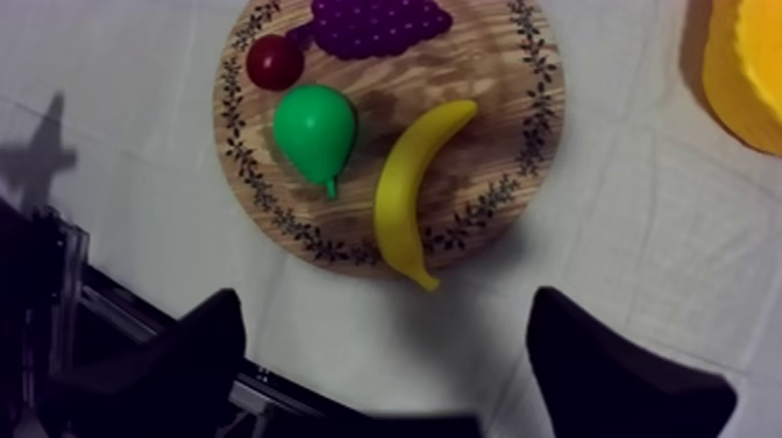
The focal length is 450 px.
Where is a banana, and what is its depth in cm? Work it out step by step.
Location: (435, 127)
Endpoints: (400, 272), (436, 107)
Size in the image = sqrt((436 - 400)^2 + (272 - 107)^2) = 169 px
Real size ≈ 12.7 cm
Distance = focal length * real size / size in the image = 450 * 12.7 / 169 = 33.8 cm
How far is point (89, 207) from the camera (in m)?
0.42
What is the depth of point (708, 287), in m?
0.34
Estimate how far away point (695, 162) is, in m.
0.34
